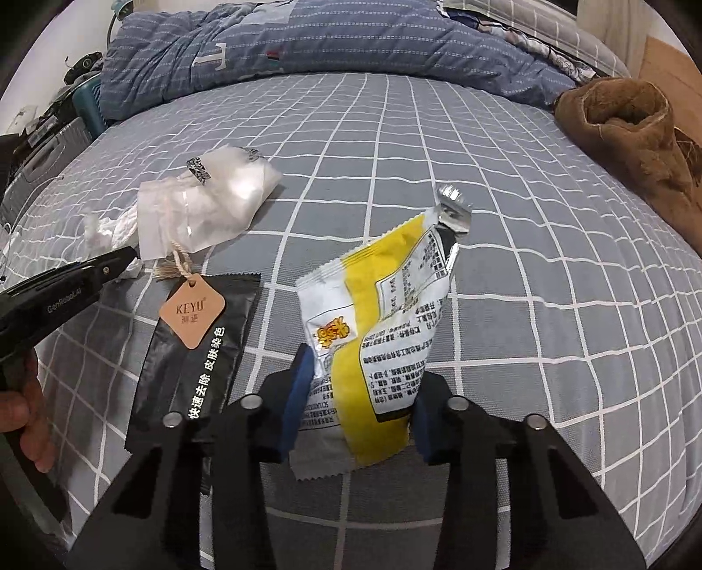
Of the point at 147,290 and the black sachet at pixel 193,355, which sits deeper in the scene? It would be the point at 147,290.
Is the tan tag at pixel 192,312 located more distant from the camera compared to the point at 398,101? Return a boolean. false
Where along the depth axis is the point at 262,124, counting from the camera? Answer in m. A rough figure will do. Estimated at 0.31 meters.
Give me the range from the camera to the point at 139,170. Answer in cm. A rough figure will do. Its depth is about 26 centimeters.
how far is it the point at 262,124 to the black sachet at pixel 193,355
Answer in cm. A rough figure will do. About 33 centimeters.
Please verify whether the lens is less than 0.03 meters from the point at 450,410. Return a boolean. false
